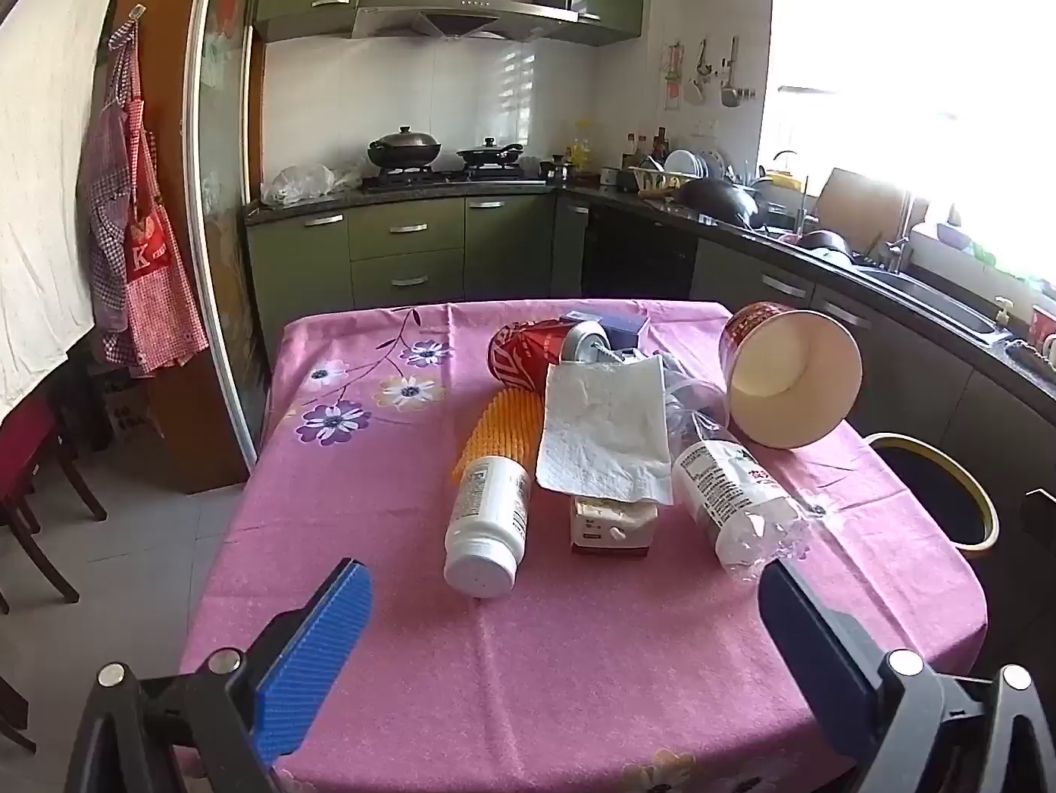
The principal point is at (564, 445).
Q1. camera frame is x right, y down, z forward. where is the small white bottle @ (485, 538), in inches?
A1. (-1.7, 2.3, 9.9)

